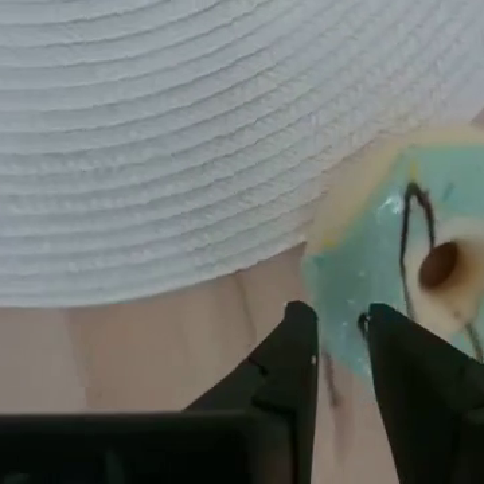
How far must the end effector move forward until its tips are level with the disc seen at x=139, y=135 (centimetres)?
2.6

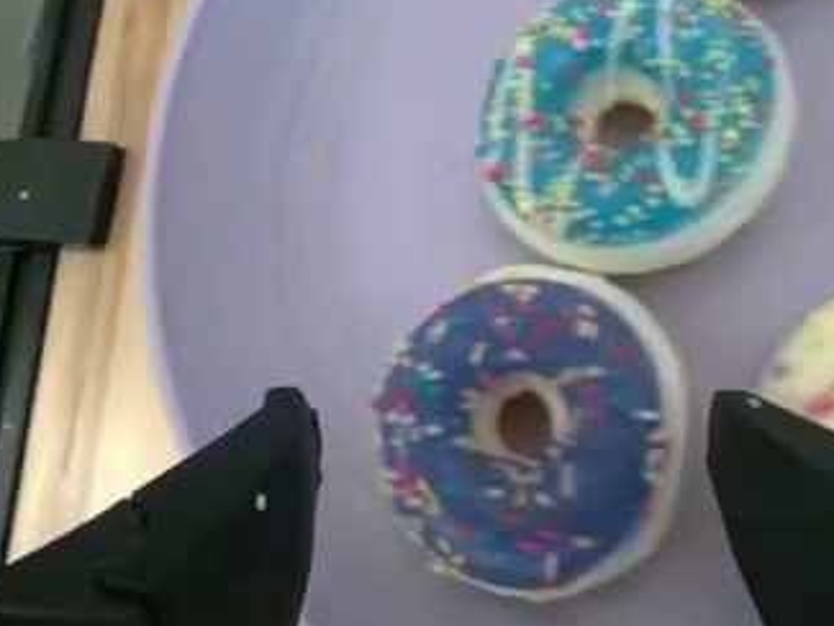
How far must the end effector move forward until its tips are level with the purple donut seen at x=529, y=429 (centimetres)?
0.8

